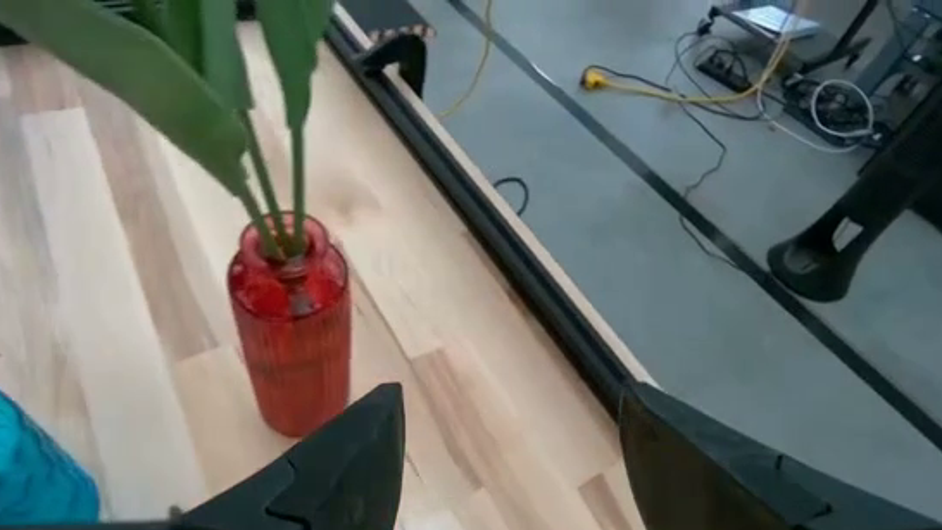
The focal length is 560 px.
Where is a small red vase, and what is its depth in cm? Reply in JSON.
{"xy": [290, 328], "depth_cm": 23.3}
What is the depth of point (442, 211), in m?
0.443
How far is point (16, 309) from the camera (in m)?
0.331
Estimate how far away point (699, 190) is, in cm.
208.0
